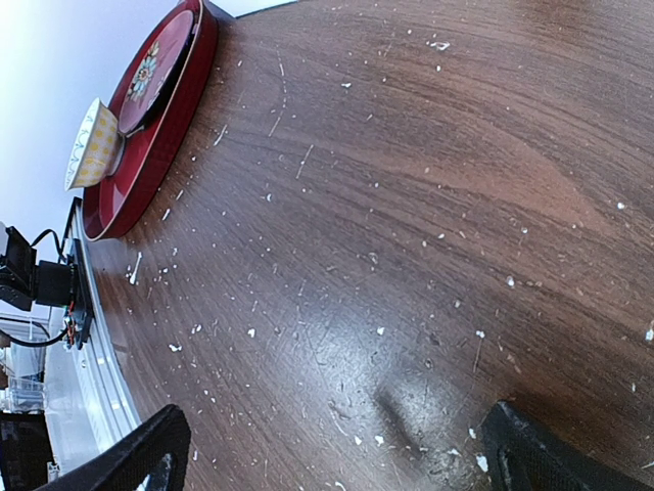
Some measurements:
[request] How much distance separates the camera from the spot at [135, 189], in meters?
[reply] 0.256 m
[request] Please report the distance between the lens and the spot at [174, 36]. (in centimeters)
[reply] 32.1 cm
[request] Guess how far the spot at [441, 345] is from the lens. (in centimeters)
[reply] 10.9 cm
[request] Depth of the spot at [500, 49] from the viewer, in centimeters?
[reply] 11.3 cm
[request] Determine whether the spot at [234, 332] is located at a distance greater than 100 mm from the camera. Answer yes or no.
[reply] yes
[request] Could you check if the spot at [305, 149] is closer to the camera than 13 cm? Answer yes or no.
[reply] no
